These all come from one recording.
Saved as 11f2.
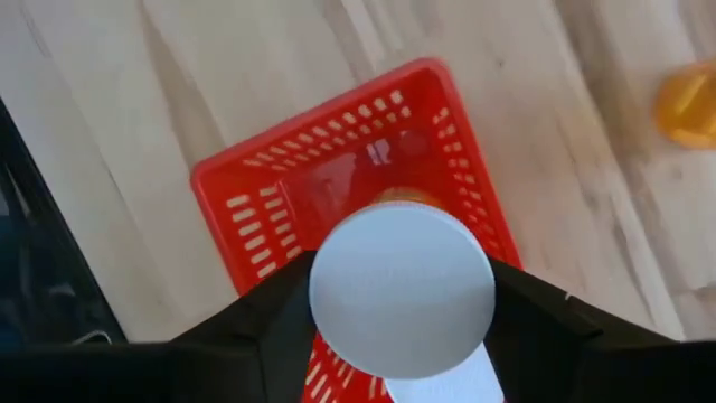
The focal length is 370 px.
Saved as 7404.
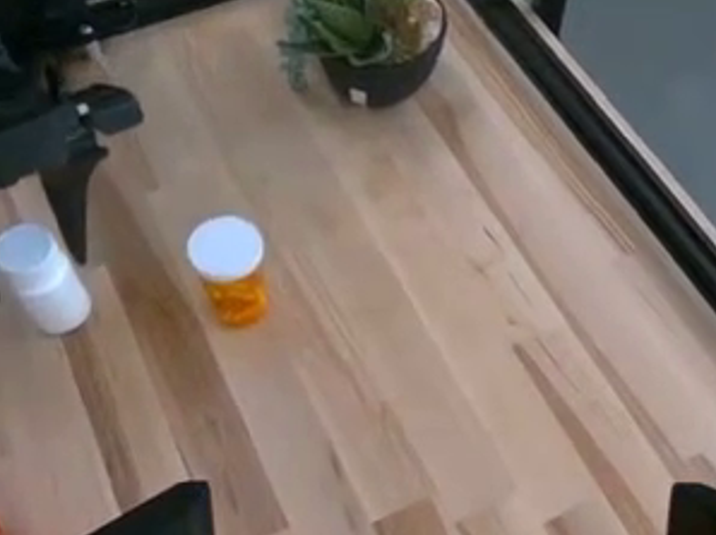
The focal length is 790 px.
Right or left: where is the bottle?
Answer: left
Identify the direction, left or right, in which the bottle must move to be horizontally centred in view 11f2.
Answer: left
